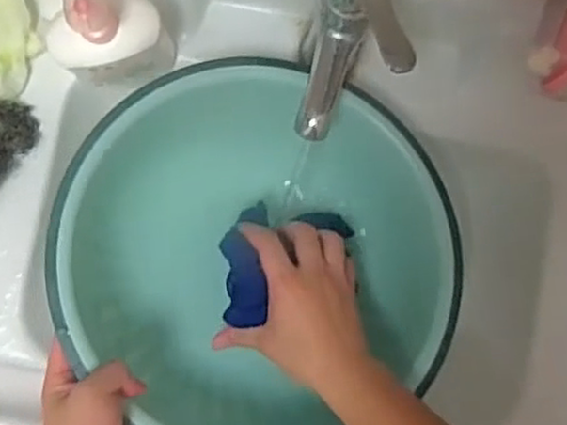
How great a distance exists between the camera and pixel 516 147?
28.80 inches

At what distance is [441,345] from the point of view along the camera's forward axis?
606 millimetres

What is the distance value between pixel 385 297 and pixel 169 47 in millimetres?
315

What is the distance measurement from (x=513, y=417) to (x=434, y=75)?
0.354 metres

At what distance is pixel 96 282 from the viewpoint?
629 millimetres

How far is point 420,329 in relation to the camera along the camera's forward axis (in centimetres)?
61.3

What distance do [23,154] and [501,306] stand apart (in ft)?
1.650

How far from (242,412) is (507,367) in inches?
11.14

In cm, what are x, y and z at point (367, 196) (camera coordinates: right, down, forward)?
(7.9, -1.5, 68.0)

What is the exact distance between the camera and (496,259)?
75.2 cm

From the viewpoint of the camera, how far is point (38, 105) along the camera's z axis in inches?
27.44

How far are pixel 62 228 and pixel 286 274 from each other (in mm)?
184

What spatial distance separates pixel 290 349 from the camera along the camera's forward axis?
22.91 inches

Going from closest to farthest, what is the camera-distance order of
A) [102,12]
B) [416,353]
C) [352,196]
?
[102,12], [416,353], [352,196]

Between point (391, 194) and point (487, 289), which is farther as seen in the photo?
point (487, 289)

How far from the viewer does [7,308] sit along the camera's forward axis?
0.666 meters

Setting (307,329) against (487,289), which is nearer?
(307,329)

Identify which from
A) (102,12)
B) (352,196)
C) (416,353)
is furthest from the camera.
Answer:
(352,196)

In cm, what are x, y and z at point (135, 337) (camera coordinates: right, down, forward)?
(-13.4, 11.3, 65.1)

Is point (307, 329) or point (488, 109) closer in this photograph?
point (307, 329)

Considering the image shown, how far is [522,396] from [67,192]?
48.9 centimetres

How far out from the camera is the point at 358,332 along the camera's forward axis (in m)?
0.592

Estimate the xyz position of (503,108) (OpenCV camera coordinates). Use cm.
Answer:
(22.0, -10.4, 72.4)
